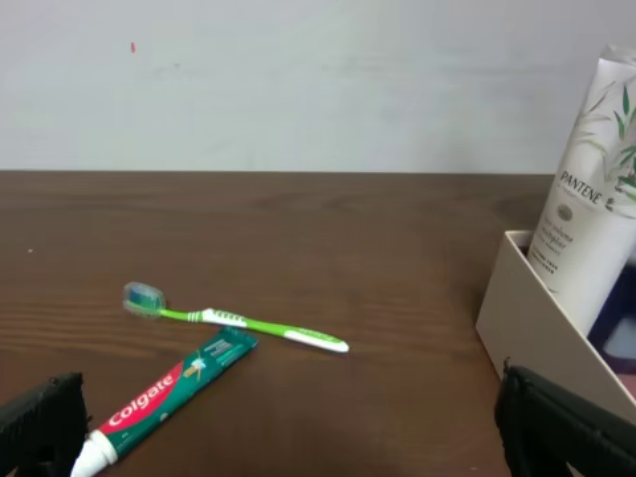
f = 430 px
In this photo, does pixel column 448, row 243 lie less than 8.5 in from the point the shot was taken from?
No.
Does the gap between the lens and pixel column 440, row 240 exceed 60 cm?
No.
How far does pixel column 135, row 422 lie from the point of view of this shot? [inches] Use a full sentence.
The range from the camera to pixel column 135, row 422 is 9.8 in.
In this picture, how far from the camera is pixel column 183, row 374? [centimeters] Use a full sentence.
The estimated depth of pixel column 183, row 374 from the camera is 28.2 cm.
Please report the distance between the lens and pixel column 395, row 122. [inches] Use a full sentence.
In camera coordinates, pixel column 395, row 122 has a depth of 23.1 in.
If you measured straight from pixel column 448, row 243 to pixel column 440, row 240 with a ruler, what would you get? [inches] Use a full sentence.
The direct distance between pixel column 448, row 243 and pixel column 440, row 240 works out to 0.4 in.
